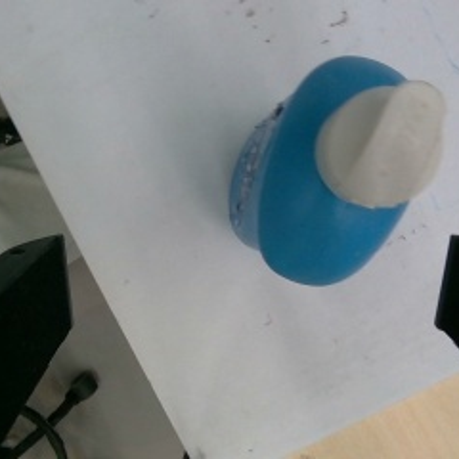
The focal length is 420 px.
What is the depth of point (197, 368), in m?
0.314
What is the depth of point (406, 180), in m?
0.110
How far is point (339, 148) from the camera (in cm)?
11.3
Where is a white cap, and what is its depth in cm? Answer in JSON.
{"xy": [381, 132], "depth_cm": 10.6}
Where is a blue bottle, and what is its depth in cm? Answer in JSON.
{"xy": [341, 155], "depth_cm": 11.3}
